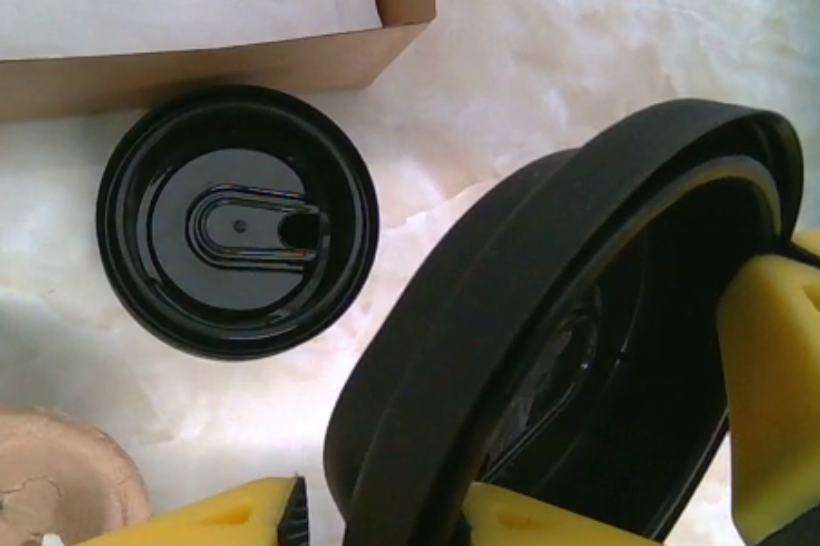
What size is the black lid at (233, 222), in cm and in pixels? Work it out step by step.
True size ≈ 9.2 cm
Opposite edges: (97, 222), (378, 222)
Size in the image = 378 - 97 = 281 px
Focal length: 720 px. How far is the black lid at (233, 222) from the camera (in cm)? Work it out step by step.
Depth = focal length × true size / size in the image = 720 × 9.2 / 281 = 23.6 cm
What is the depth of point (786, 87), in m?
0.41
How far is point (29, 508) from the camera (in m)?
0.22
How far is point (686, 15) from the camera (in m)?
0.38
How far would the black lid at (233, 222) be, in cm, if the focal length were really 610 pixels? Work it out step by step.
Depth = focal length × true size / size in the image = 610 × 9.2 / 281 = 20.0 cm
